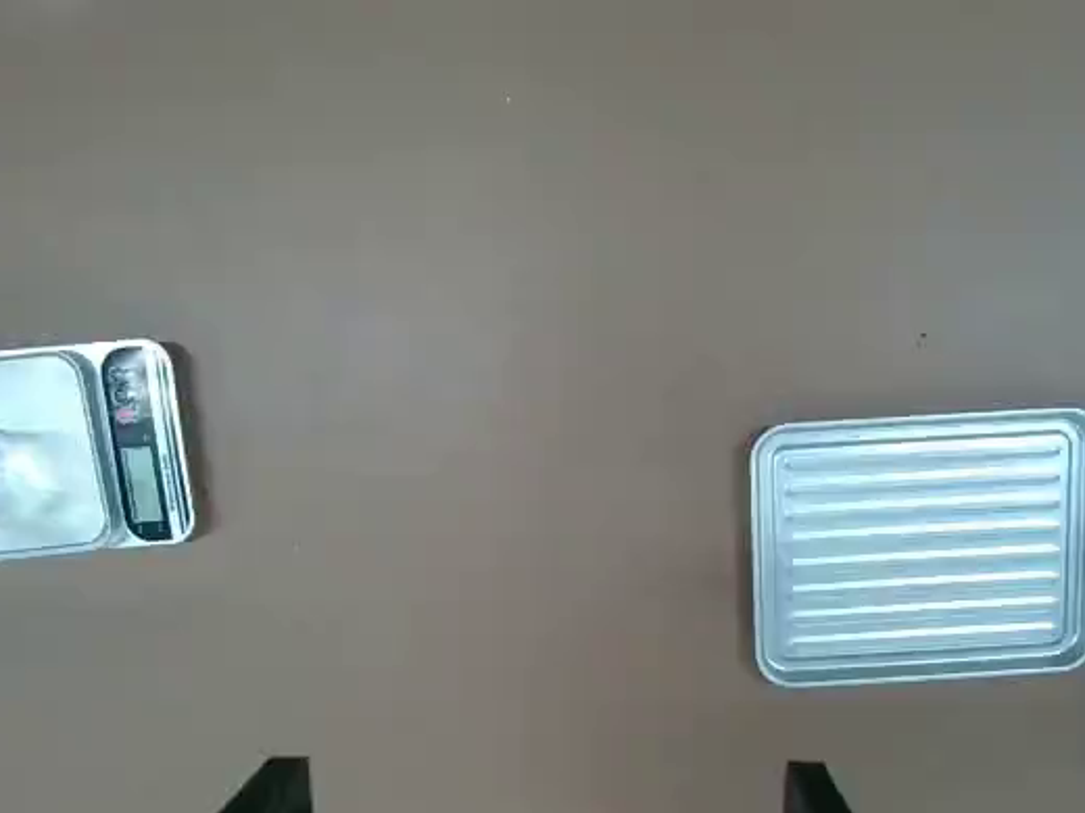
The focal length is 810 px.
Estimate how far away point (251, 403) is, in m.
0.593
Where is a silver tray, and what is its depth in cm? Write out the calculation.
Position in the image: (929, 547)
Edges: (924, 417), (936, 677)
Size in the image = √((936 − 924)² + (677 − 417)²) = 260 px
Real size ≈ 19.6 cm
Depth = focal length × real size ÷ size in the image = 810 × 19.6 ÷ 260 = 61.1 cm
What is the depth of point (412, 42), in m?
0.554
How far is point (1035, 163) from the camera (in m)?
0.562
